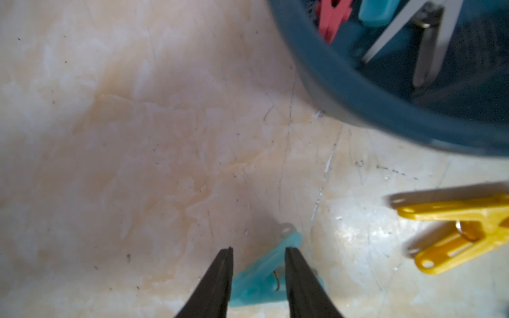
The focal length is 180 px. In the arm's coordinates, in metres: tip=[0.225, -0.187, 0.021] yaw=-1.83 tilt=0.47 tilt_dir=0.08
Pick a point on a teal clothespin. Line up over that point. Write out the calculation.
Teal clothespin: pixel (259, 281)
Going straight down, the gripper lands at: (261, 243)
Gap right in the image ≈ -0.001 m
Gap up in the image ≈ -0.022 m
Image right, in the arm's axes = (cos(yaw), sin(yaw)) = (cos(-1.83), sin(-1.83)) = (-0.256, -0.967)
Image up, in the arm's axes = (-sin(yaw), cos(yaw)) = (0.967, -0.256)
Move = gap right × image right + gap up × image up = -0.001 × (-0.256, -0.967) + (-0.022) × (0.967, -0.256) = (-0.021, 0.007) m
Goal = tip + move = (0.225, -0.187) + (-0.021, 0.007) = (0.204, -0.180) m
Length of the move = √((-0.021)² + 0.007²) = 0.022 m
Already lined up (within 0.02 m)? 0.022 ≥ 0.02, so no
